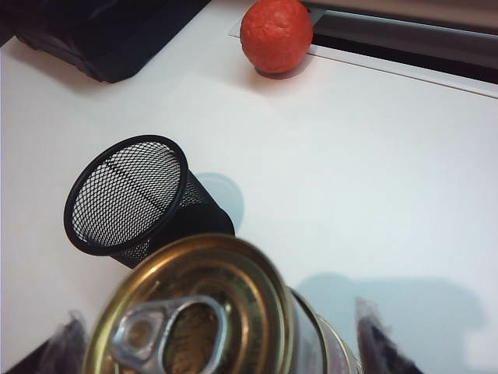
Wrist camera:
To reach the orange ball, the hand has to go right.
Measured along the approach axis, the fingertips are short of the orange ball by 30.2 cm.
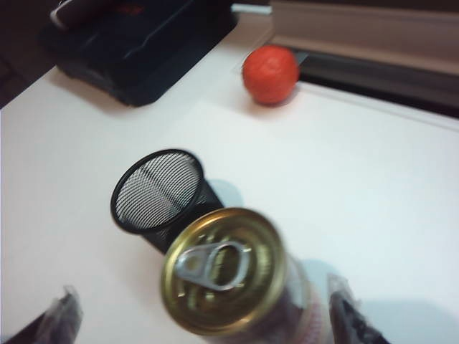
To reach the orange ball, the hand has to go right.
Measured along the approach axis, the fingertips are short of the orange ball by 34.6 cm.
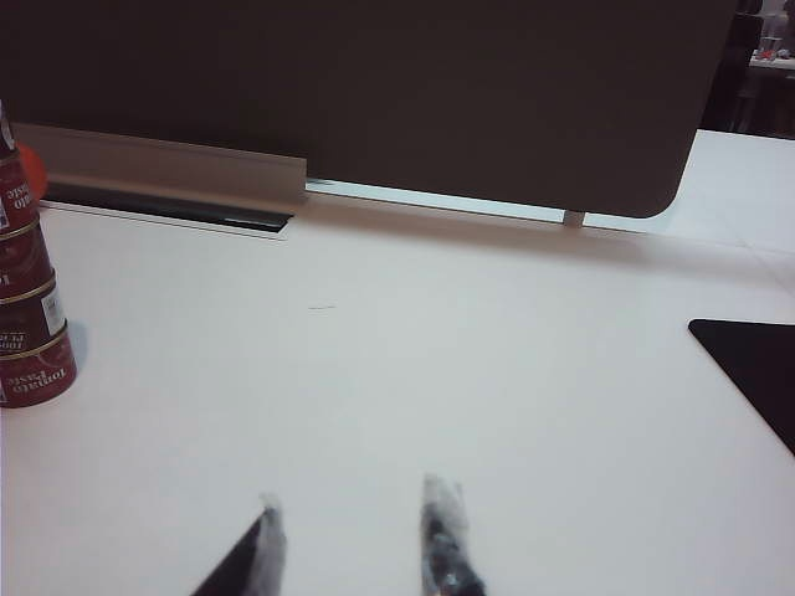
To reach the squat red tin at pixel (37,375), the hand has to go left.
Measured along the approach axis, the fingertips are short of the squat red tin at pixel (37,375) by 19.4 cm.
